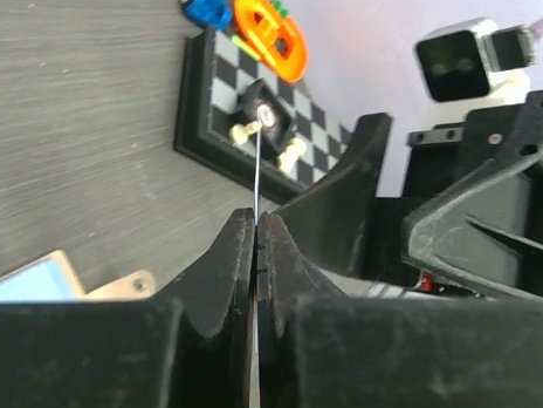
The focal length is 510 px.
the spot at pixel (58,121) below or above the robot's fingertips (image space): above
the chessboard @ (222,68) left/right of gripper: left
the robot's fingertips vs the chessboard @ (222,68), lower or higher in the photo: lower
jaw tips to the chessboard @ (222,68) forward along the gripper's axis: 370 mm
